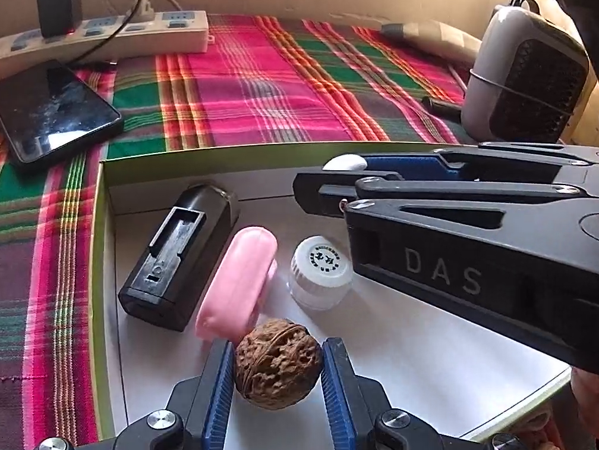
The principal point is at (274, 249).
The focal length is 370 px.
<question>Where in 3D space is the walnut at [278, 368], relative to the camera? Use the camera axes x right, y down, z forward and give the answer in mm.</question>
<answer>(1, 34, 108)</answer>
